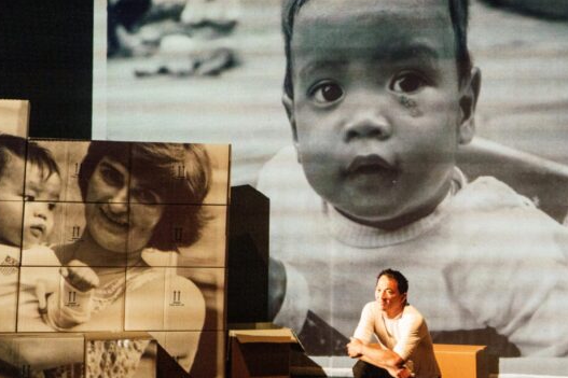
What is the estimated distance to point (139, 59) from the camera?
6.45 m

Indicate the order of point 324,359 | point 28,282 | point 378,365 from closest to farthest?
1. point 378,365
2. point 28,282
3. point 324,359

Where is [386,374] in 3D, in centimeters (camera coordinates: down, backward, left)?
(86, -428, -48)

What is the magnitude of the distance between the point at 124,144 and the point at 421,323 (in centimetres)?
213

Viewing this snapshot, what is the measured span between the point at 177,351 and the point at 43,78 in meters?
2.37

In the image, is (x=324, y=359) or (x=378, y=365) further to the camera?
(x=324, y=359)

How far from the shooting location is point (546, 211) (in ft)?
19.3

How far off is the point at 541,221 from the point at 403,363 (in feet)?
7.12

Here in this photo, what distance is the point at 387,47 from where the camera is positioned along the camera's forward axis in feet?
19.9

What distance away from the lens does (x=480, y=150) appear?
598cm

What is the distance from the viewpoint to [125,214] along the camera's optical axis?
5337 millimetres

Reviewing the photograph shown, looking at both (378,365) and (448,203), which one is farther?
(448,203)

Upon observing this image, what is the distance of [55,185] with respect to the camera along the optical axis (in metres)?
5.28

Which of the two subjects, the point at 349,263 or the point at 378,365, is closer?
the point at 378,365

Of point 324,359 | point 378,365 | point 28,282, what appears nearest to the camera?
point 378,365

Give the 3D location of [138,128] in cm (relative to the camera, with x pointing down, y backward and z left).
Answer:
(-42, -643, 102)

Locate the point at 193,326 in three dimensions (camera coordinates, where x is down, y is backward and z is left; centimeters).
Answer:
(80, -534, 52)

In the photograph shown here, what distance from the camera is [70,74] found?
21.4ft

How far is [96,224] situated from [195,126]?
132 cm

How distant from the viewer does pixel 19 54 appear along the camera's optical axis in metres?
6.56

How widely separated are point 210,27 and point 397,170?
164 centimetres

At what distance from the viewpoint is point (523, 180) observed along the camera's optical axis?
592 cm

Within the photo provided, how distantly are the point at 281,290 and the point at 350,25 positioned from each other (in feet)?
6.06
